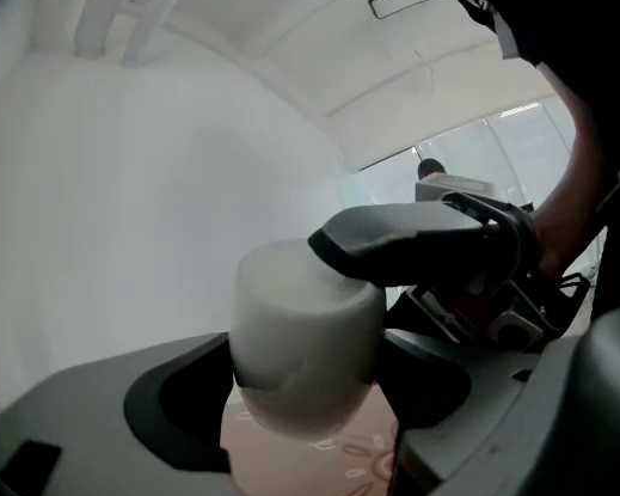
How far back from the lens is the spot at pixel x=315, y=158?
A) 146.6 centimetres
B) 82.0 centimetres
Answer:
A)
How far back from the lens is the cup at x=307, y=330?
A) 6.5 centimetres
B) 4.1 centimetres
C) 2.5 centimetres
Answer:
A)
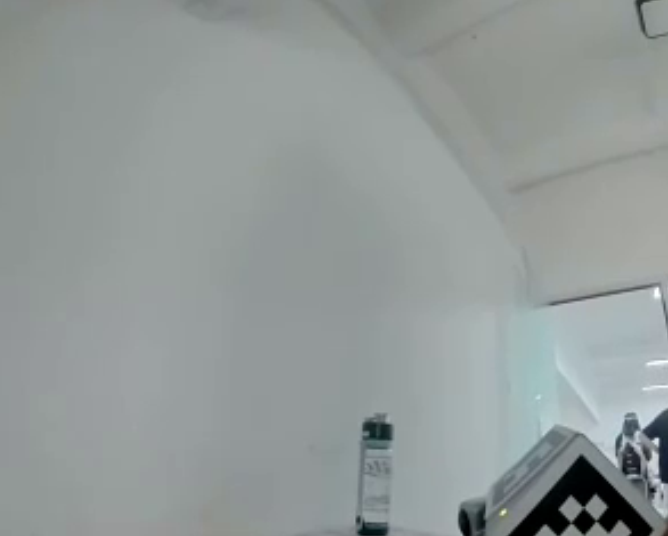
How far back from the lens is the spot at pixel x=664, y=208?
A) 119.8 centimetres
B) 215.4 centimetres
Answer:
B)
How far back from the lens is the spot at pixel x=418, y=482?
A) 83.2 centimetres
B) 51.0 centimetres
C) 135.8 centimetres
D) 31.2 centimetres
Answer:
A)
